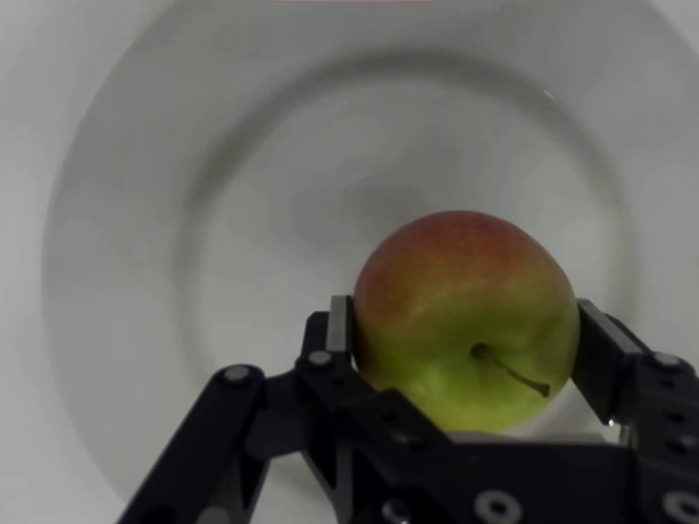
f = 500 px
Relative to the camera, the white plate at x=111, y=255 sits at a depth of 177 mm.
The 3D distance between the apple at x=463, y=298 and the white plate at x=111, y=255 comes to 123 mm.
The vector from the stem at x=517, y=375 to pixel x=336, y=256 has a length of 80 mm.
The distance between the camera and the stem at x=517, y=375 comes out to 138 mm.
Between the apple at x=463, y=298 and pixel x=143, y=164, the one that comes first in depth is the apple at x=463, y=298.
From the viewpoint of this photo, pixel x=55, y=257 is 173 mm away.
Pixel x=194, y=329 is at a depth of 190 mm.
